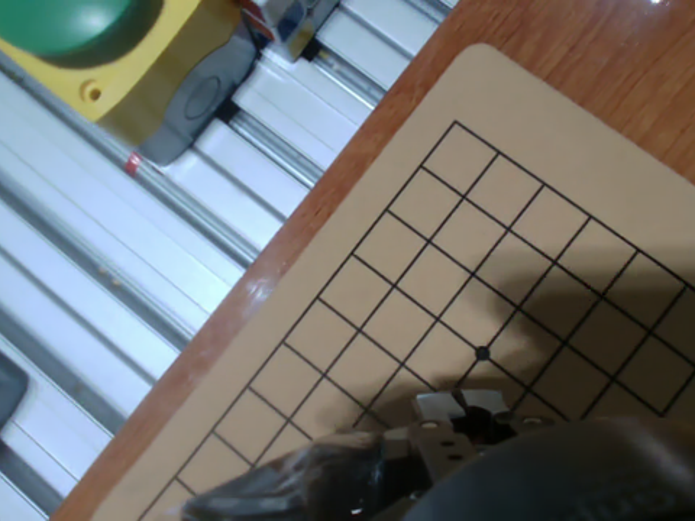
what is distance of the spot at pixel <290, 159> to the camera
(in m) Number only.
0.290
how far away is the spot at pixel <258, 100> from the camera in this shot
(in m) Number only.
0.293
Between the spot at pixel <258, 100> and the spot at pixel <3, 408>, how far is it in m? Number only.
0.173
